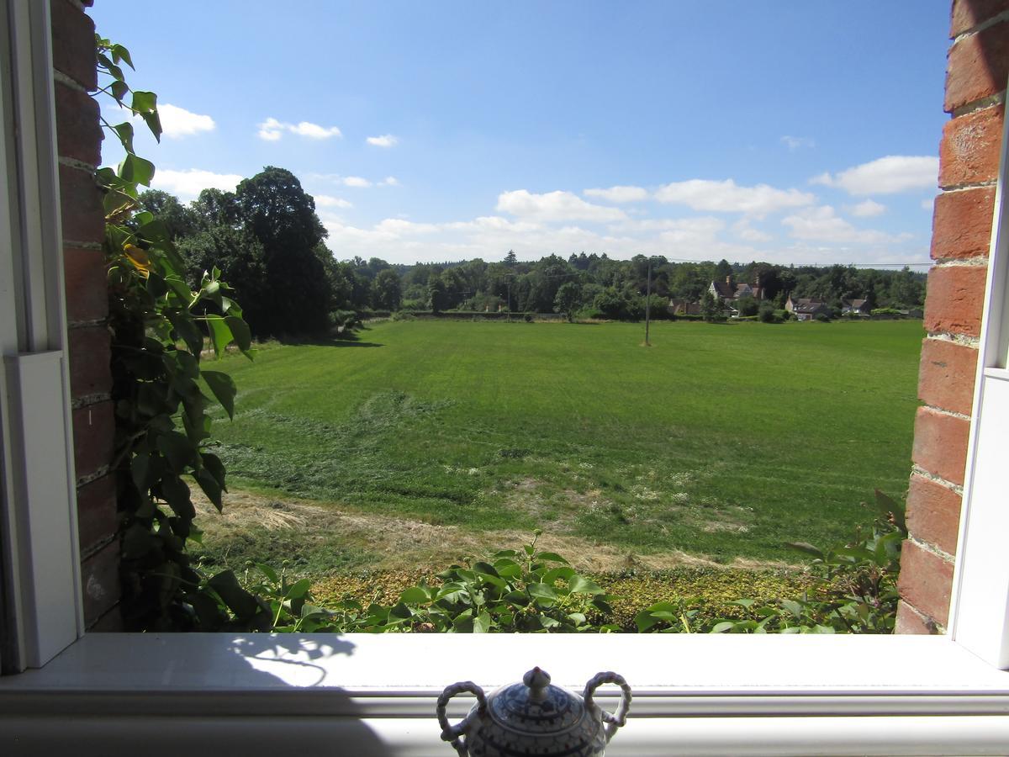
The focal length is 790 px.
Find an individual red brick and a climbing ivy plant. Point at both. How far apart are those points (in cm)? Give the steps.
Individual red brick: at (925, 581), depth ≈ 75.8 cm
Climbing ivy plant: at (163, 390), depth ≈ 76.5 cm
Gap across the image ≈ 75.8 cm
Depth gap = 76.5 - 75.8 = 0.7 cm
Straight-line distance = sqrt(gap across the image^2 + depth gap^2) = sqrt(75.8^2 + 0.7^2) = 75.8 cm
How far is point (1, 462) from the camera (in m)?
0.632
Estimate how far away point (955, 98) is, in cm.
72.9
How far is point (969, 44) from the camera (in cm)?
71.4
